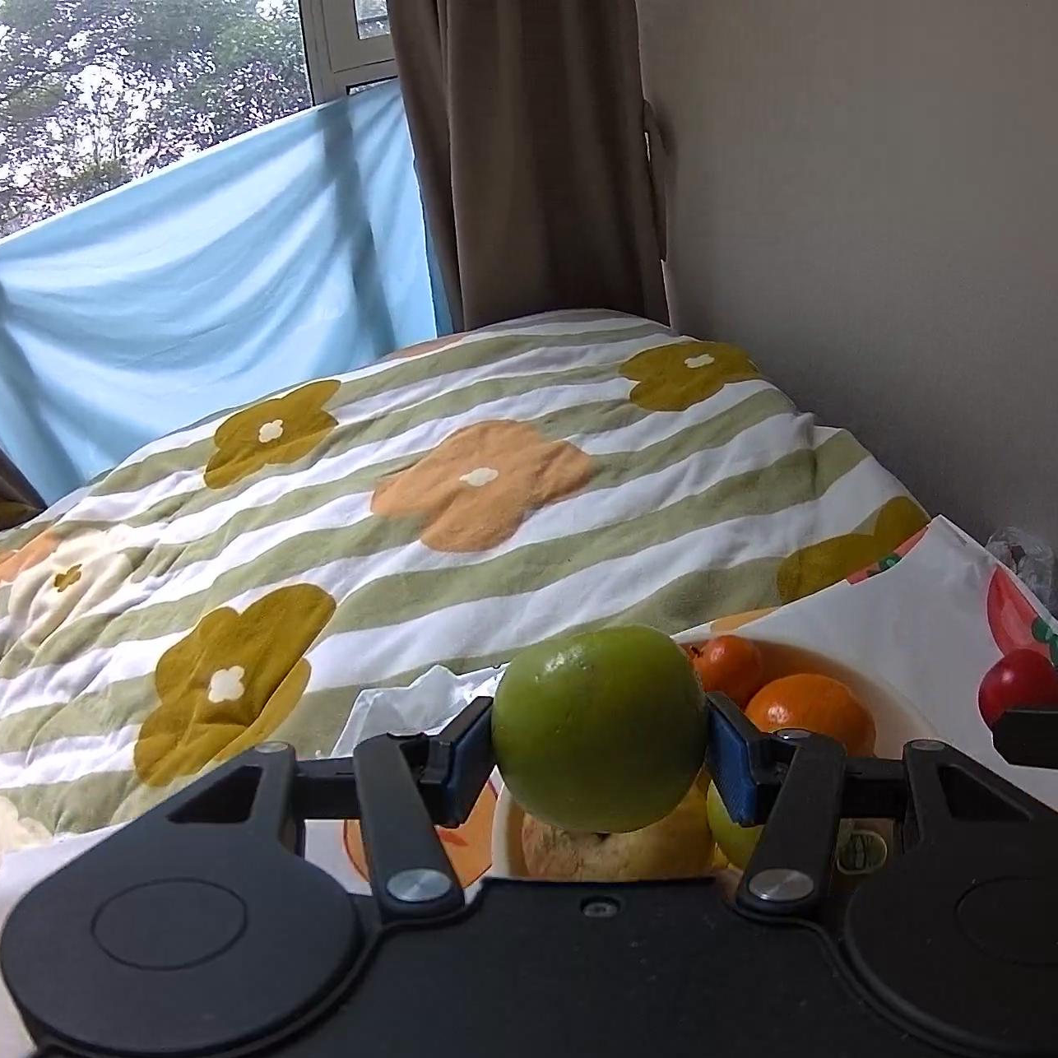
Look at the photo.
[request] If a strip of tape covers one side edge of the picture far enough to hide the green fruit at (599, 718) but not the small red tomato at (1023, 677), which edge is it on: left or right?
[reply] Left
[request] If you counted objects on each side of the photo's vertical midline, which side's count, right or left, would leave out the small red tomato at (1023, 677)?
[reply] Left
